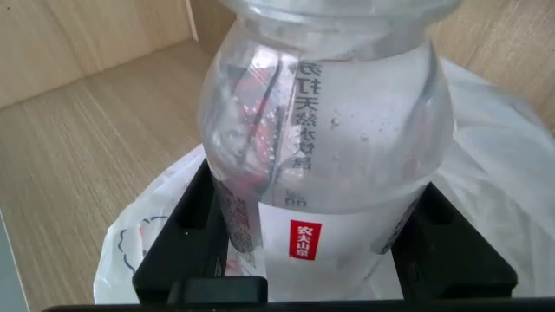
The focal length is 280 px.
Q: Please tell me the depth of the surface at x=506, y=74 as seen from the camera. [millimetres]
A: 307 mm
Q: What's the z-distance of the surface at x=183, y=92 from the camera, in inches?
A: 16.4 in
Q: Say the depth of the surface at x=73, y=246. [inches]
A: 10.3 in
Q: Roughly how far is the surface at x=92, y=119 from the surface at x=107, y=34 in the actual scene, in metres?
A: 0.143 m
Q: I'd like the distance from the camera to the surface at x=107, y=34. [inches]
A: 16.6 in
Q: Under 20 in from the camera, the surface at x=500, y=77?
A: yep
